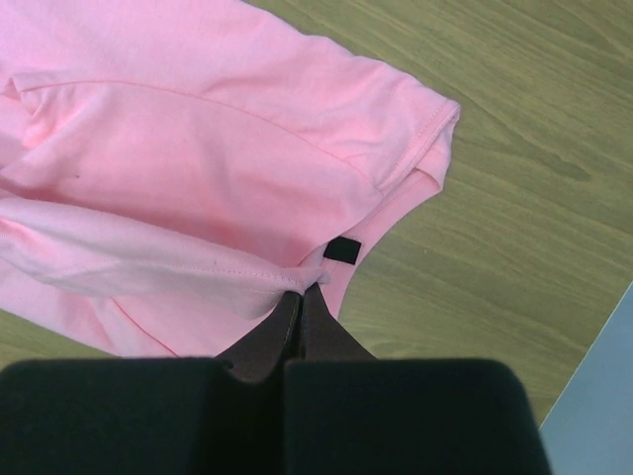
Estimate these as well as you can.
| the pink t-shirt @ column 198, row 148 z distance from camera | 23 cm. |
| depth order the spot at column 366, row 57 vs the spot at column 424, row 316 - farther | The spot at column 424, row 316. |
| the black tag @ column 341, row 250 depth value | 25 cm. |
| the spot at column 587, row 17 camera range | 24 cm. |
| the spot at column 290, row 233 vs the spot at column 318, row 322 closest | The spot at column 318, row 322. |
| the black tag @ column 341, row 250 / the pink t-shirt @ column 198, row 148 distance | 11 cm. |
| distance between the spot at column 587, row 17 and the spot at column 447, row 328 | 22 cm. |
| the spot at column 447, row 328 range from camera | 28 cm. |
